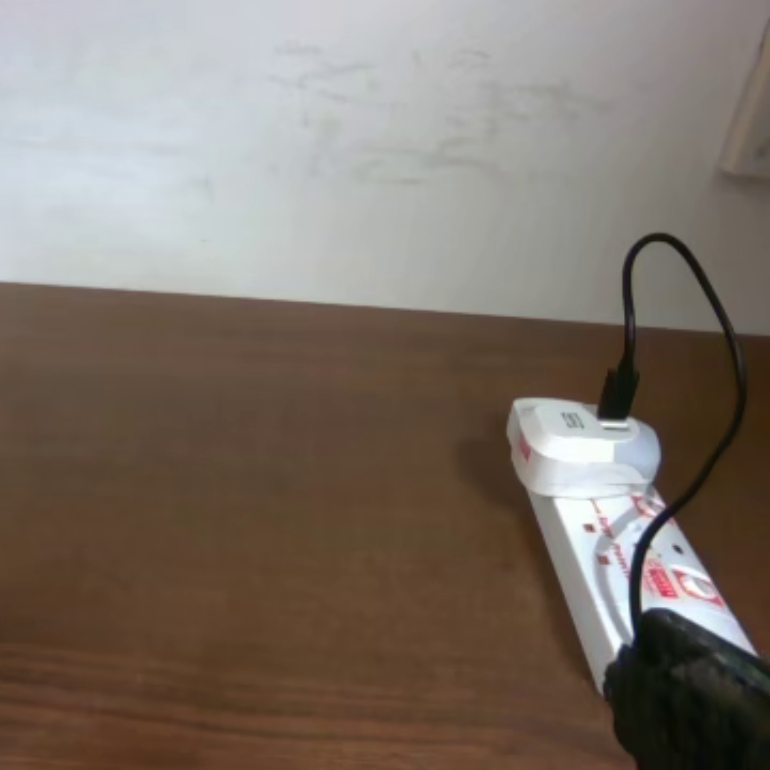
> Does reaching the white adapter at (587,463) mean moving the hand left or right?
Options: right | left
right
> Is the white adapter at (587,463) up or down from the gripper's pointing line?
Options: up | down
down
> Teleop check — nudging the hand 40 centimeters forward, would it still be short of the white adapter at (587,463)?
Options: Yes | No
No
